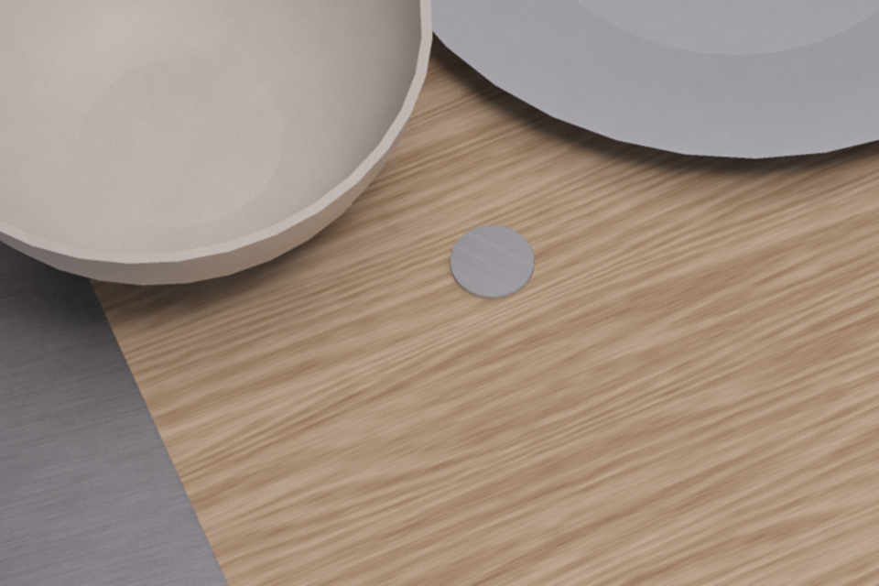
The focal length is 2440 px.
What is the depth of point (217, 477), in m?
0.691
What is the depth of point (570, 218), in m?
0.733
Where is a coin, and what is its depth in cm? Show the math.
Position in the image: (492, 262)
Endpoints: (450, 262), (534, 262)
Apparent span = 534 - 450 = 84 px
True span ≈ 2.5 cm
Depth = focal length × true span / apparent span = 2440 × 2.5 / 84 = 72.6 cm
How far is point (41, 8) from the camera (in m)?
0.752
